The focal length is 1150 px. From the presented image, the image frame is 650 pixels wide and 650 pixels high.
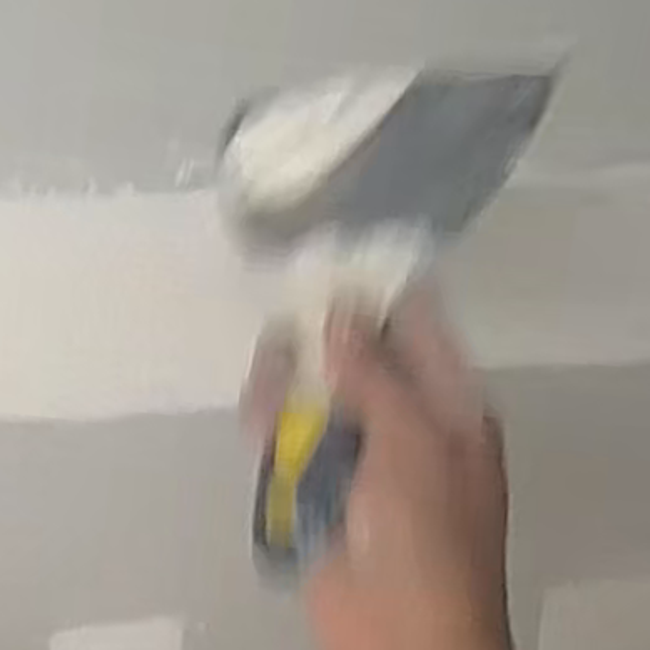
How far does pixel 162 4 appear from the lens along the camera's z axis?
75.9 cm

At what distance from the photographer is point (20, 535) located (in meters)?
0.847

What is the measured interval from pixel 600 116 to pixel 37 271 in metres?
0.439

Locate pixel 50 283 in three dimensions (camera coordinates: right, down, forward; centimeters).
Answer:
(-18.9, -2.9, 78.8)

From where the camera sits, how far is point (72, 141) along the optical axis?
76.8 cm

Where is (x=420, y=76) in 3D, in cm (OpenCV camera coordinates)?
(3.7, -9.9, 48.0)

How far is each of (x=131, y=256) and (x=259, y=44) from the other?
0.165 meters

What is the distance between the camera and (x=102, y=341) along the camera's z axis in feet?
2.618

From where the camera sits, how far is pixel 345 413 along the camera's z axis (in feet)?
1.332

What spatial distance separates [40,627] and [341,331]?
1.883 feet

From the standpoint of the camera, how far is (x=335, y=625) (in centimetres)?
38.5

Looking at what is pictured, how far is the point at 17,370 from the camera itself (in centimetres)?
79.6

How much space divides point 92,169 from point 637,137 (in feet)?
1.354

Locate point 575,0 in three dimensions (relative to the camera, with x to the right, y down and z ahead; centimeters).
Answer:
(18.0, -23.3, 88.3)

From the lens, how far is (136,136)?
772 millimetres

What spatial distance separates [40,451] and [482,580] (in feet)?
1.651

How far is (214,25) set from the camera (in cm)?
76.4
